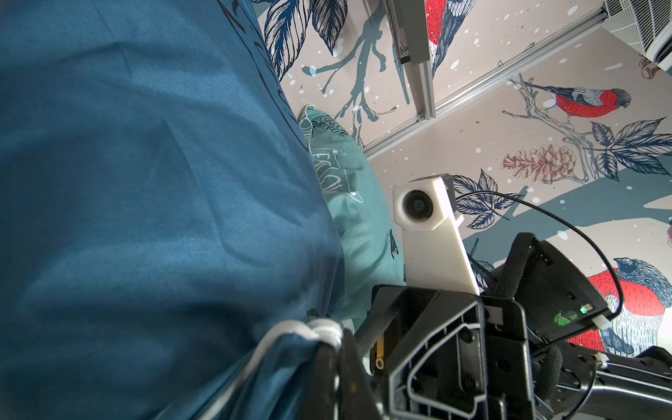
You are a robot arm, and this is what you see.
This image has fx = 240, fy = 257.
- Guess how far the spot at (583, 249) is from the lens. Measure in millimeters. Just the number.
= 605
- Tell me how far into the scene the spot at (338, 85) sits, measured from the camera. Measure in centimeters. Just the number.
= 67.4
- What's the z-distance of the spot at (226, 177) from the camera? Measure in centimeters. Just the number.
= 11.8
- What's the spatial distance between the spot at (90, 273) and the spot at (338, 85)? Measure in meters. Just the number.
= 0.700
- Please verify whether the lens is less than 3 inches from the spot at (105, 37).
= no
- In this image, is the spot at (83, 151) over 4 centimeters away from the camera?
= yes
